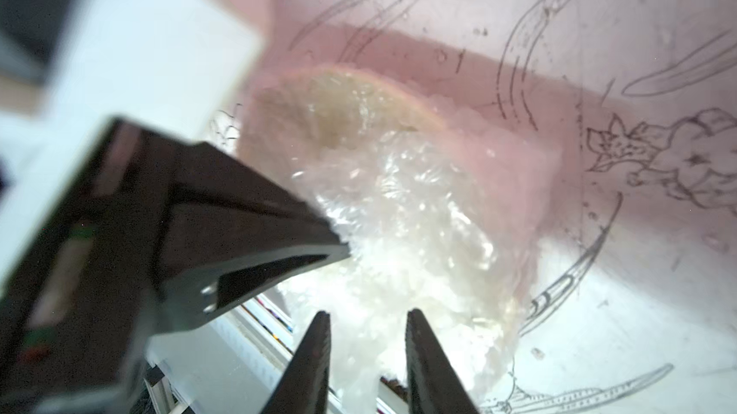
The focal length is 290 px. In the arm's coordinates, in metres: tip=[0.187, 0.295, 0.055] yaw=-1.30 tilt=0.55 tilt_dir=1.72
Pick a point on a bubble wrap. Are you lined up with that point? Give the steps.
Bubble wrap: at (435, 205)
Going straight down, the gripper lands at: (410, 266)
Offset right in the image ~ 0.006 m
Offset up in the image ~ 0.026 m
Image right, in the arm's axes = (cos(yaw), sin(yaw)) = (cos(-1.30), sin(-1.30)) = (0.267, -0.964)
Image up, in the arm's axes = (-sin(yaw), cos(yaw)) = (0.964, 0.267)
Move = offset right * image right + offset up * image up = 0.006 * (0.267, -0.964) + 0.026 * (0.964, 0.267) = (0.027, 0.001) m
New position = tip + move = (0.187, 0.295) + (0.027, 0.001) = (0.214, 0.296) m
Distance to move = sqrt(0.027**2 + 0.001**2) = 0.027 m
Lined up (within 0.02 m)? 0.027 >= 0.02, so no
